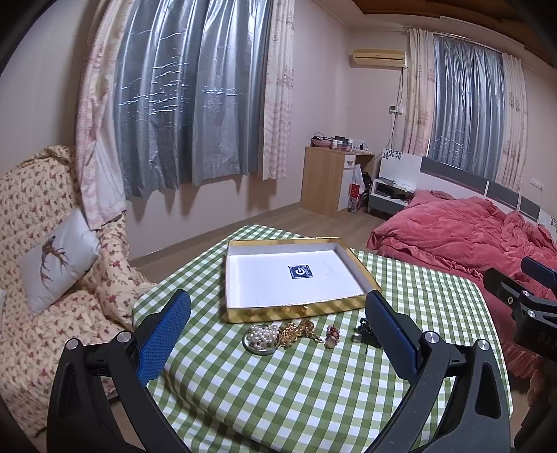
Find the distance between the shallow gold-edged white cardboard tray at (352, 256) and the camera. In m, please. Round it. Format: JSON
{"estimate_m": 0.48}
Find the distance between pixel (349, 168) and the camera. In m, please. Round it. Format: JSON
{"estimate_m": 2.09}
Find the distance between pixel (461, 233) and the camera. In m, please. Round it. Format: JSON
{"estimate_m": 0.80}
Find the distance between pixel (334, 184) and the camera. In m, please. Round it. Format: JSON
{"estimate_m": 2.11}
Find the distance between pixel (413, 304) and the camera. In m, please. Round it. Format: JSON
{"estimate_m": 0.37}
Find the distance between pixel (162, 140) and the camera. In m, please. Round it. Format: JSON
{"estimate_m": 1.08}
